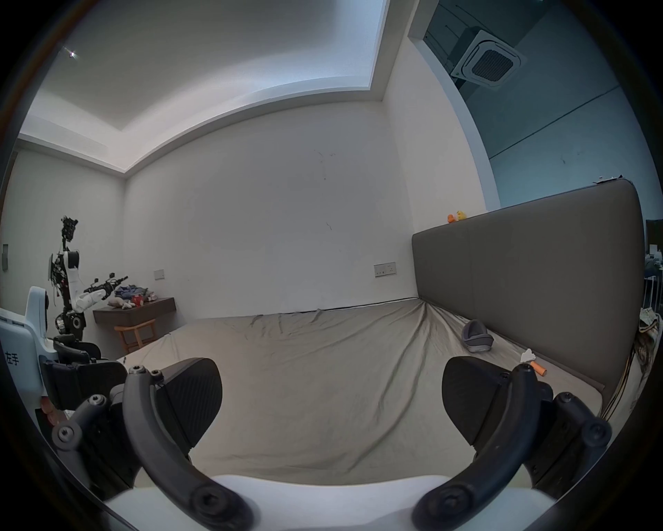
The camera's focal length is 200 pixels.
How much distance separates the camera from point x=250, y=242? Roughly 151.9 centimeters from the viewpoint.
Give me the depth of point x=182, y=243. Looks like 152.6 centimeters.
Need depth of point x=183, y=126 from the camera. Estimated at 135.1 centimeters.
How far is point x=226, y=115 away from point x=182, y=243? Roughly 129.9 centimeters in a straight line.
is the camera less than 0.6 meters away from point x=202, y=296 No
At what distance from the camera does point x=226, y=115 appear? Point x=226, y=115 sits about 132.6 centimeters away.
